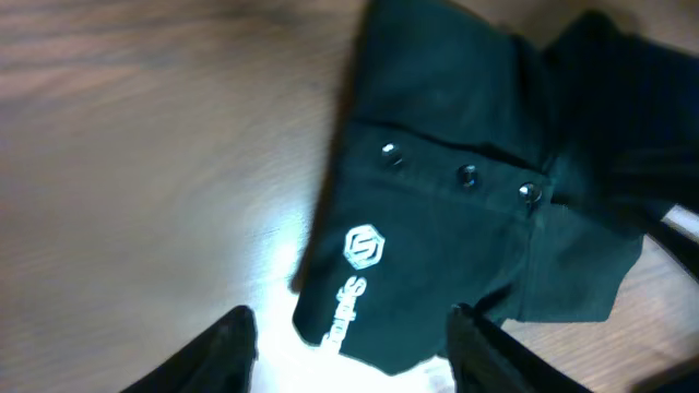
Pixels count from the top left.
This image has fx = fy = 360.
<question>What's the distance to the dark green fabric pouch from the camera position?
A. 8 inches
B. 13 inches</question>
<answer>A</answer>
